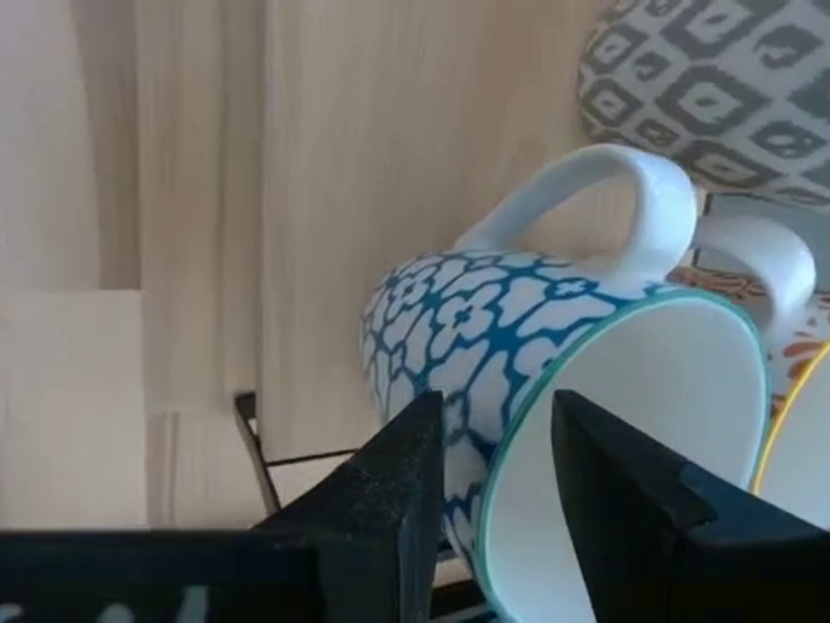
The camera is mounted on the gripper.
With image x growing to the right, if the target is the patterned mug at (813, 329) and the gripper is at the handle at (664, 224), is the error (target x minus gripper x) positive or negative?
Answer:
positive
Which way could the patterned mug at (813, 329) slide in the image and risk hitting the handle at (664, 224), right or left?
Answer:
left
